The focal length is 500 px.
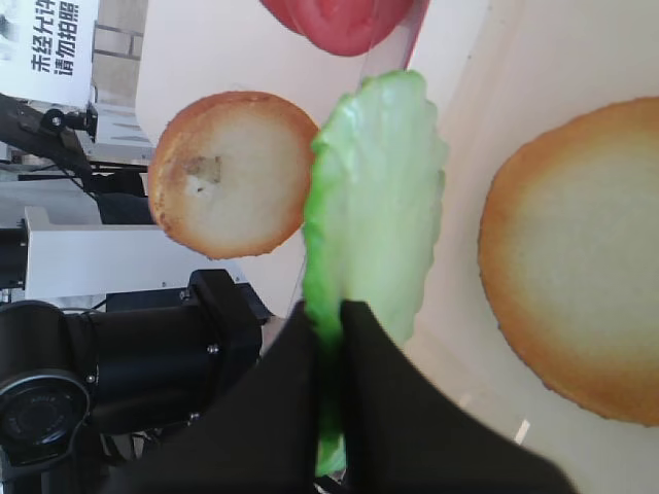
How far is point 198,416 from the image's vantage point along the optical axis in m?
0.423

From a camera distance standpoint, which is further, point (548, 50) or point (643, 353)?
point (548, 50)

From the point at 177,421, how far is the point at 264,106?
0.290m

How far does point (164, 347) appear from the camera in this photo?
0.388 meters

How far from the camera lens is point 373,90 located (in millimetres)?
130

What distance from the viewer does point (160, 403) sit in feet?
1.293

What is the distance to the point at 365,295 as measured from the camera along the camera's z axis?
139mm

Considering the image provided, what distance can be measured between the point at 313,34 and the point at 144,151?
4.039ft

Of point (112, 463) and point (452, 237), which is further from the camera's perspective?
point (112, 463)

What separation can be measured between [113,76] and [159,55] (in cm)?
263.0

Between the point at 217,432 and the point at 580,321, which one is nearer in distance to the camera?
the point at 217,432

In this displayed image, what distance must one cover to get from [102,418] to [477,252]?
316 mm

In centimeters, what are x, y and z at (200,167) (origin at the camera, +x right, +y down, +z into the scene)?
(-6.4, -3.1, 24.5)

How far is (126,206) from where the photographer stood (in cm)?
121.4

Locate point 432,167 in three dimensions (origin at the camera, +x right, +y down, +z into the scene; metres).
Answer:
(0.032, -0.020, 0.158)

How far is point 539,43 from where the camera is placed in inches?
7.36

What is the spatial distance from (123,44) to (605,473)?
3148 mm

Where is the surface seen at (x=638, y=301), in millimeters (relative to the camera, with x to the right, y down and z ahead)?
(88, 20, 146)

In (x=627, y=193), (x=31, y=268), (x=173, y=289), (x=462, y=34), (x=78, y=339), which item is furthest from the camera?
(x=173, y=289)

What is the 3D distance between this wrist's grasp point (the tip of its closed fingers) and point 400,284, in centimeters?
4.0

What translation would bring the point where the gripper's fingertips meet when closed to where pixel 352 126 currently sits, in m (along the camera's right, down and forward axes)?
(0.005, -0.051, 0.002)

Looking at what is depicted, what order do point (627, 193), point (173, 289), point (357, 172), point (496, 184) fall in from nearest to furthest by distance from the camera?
1. point (357, 172)
2. point (627, 193)
3. point (496, 184)
4. point (173, 289)

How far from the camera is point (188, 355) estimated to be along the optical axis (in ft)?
1.296

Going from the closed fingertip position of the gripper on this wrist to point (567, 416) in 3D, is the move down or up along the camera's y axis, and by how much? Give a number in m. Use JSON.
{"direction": "down", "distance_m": 0.040}

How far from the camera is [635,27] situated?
16.0 cm

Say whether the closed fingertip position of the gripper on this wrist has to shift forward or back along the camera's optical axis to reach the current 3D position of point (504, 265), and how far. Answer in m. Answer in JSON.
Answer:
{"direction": "forward", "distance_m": 0.059}

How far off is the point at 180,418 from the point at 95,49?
2.851m
